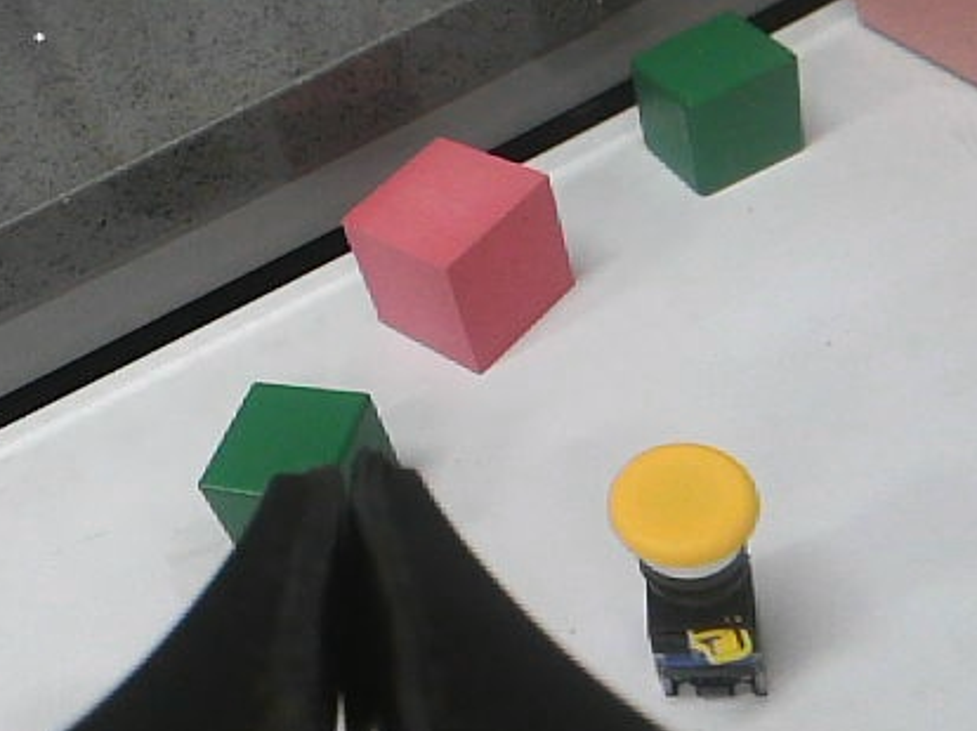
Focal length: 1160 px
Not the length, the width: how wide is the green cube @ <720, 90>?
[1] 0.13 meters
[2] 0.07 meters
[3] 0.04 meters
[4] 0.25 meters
2
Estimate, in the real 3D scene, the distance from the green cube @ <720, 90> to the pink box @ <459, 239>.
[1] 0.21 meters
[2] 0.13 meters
2
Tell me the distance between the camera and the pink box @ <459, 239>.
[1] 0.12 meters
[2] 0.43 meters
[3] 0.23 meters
2
